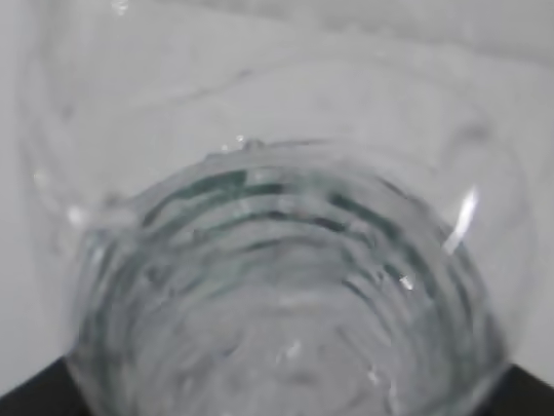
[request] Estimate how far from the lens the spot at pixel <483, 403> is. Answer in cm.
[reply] 7.6
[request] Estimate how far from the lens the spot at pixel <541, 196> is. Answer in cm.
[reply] 26.2
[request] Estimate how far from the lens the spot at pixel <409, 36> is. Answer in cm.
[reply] 36.6
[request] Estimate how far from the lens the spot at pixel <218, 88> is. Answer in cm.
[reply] 30.9
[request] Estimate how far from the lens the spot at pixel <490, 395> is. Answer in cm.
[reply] 7.7
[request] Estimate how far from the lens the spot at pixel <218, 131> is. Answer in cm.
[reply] 28.2
